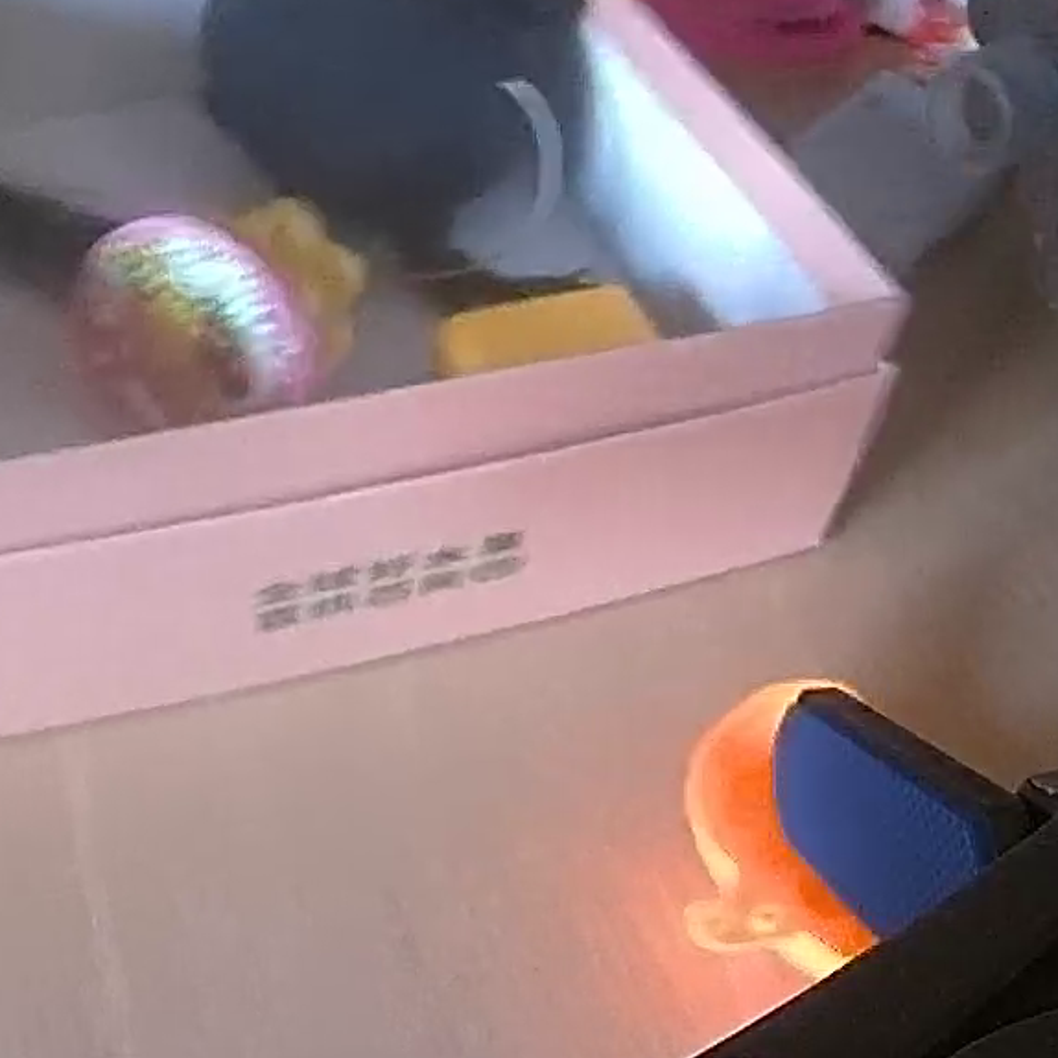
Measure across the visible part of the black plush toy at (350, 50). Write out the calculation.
Actual span ~ 9.7 cm
Edges: (207, 6), (585, 124)
Span in pixels = sqrt((585 - 207)**2 + (124 - 6)**2) = 396 px
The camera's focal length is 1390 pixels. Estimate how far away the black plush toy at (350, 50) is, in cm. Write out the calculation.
Depth = focal length * actual span / span in pixels = 1390 * 9.7 / 396 = 34.0 cm
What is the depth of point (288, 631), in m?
0.239
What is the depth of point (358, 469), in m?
0.218
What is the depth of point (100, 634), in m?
0.225
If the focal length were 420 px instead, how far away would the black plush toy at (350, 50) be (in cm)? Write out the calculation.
Depth = focal length * actual span / span in pixels = 420 * 9.7 / 396 = 10.3 cm
